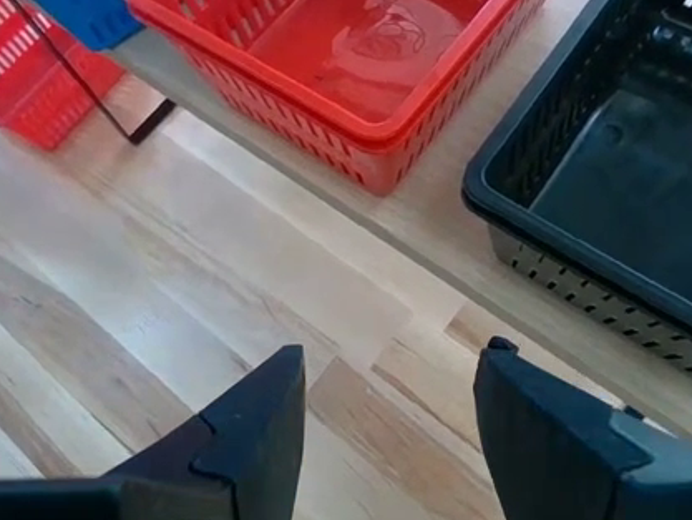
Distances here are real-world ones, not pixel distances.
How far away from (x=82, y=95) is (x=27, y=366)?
0.694ft

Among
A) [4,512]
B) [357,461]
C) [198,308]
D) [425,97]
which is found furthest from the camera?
[198,308]

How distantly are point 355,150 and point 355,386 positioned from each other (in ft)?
0.649

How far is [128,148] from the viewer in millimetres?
416

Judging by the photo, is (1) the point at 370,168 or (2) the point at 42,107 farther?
(2) the point at 42,107

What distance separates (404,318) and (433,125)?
0.177 meters

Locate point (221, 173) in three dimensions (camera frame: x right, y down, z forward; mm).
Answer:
(-92, -64, 400)

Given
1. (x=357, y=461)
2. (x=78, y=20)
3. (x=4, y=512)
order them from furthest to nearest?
(x=357, y=461) → (x=78, y=20) → (x=4, y=512)

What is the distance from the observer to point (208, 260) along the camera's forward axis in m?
0.373

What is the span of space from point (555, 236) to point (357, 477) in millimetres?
224

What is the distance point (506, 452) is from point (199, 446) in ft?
0.169

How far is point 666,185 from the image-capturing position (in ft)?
0.635

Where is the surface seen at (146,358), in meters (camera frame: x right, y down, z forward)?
(-0.131, 0.064, 0.349)

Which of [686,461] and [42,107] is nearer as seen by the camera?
[686,461]

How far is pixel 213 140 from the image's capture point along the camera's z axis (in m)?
0.411

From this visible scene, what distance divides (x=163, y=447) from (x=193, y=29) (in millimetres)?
149

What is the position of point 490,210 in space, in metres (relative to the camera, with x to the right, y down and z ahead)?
(0.037, -0.013, 0.140)

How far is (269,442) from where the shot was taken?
2.74 inches

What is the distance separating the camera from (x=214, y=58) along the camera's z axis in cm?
17.6

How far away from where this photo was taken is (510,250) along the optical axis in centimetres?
17.0

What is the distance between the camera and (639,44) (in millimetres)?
212

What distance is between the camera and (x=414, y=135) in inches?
6.73

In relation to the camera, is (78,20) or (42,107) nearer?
(78,20)
